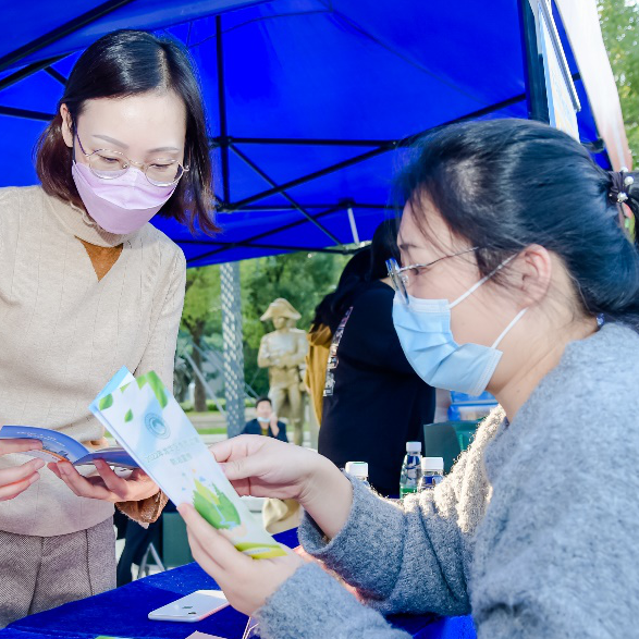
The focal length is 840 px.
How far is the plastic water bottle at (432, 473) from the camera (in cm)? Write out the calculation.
Opposite edges: (431, 456), (431, 488)
True span ≈ 10.4 cm
Apparent span = 488 − 456 = 32 px
Depth = focal length × true span ÷ apparent span = 840 × 10.4 ÷ 32 = 273.0 cm
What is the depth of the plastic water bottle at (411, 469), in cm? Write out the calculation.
Opposite edges: (414, 441), (408, 494)
True span ≈ 21.2 cm
Apparent span = √((414 − 408)² + (494 − 441)²) = 53 px
Depth = focal length × true span ÷ apparent span = 840 × 21.2 ÷ 53 = 336.0 cm
